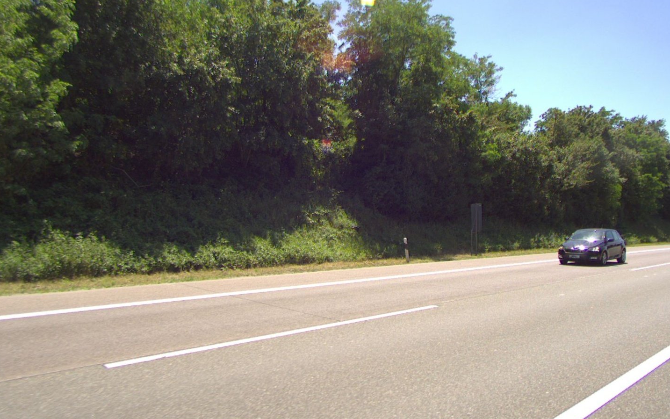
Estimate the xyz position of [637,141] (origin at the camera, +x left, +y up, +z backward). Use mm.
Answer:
(-37563, 8085, -60013)

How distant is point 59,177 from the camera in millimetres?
16938

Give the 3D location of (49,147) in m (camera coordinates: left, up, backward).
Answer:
(9.12, 1.91, -14.48)

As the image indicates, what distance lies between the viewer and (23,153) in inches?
524

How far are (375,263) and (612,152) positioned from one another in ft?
127

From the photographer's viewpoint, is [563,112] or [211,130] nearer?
[211,130]

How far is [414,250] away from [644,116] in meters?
62.5

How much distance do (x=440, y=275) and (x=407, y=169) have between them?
1358cm

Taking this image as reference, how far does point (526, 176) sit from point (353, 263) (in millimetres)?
23402

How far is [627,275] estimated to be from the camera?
14492 millimetres

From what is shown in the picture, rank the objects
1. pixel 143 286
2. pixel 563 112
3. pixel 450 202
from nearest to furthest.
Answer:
pixel 143 286
pixel 450 202
pixel 563 112

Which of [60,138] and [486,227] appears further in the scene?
[486,227]

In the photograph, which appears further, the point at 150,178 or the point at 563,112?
the point at 563,112

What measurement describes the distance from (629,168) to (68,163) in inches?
2288

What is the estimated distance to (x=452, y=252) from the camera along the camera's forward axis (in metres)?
25.5

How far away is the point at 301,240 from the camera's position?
63.5 ft

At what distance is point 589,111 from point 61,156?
188 feet

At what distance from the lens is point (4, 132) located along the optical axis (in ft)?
44.7

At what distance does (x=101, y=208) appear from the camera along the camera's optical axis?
598 inches

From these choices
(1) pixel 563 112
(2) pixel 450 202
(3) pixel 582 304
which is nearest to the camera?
(3) pixel 582 304

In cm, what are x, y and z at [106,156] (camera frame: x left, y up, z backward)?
(858, 191, -1709)

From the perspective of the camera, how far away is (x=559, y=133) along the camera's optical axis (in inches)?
1817

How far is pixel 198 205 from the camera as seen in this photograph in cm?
1902
